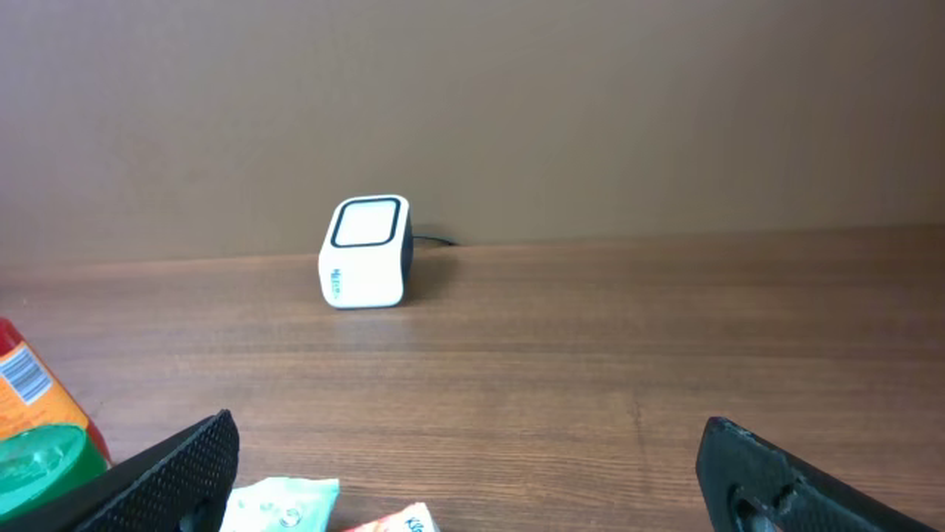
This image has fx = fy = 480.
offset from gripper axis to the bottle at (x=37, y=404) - left by 25.7 cm, then down by 12.2 cm
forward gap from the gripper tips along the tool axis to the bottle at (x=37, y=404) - 14.9 cm
